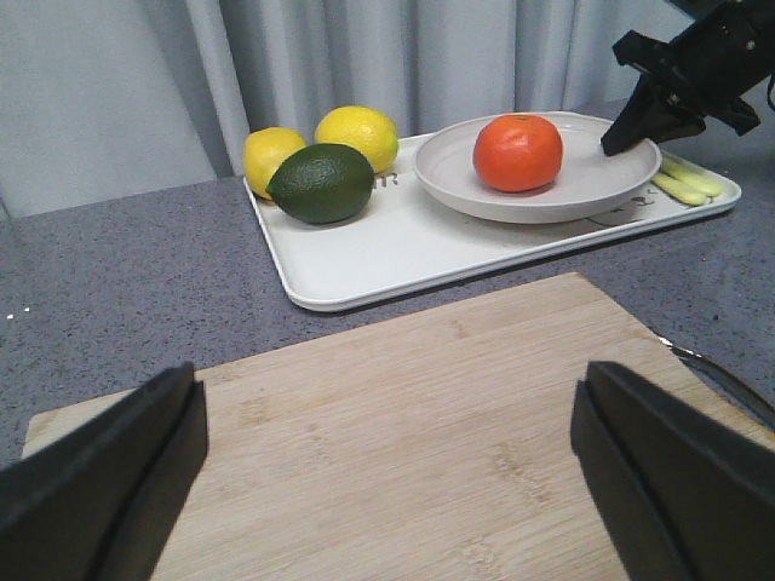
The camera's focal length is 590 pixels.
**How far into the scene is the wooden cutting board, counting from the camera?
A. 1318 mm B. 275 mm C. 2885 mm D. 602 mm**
B

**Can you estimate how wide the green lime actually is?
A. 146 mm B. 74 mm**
B

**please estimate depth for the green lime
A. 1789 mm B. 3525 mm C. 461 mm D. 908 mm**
C

